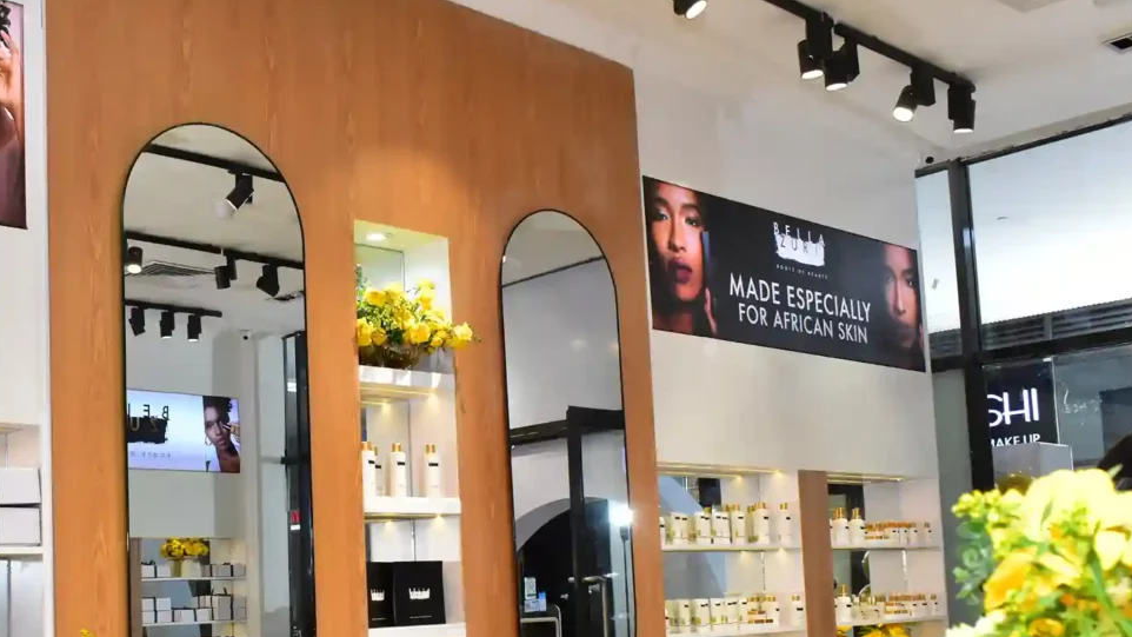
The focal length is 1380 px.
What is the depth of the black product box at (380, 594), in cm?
498.4
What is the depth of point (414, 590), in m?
5.109
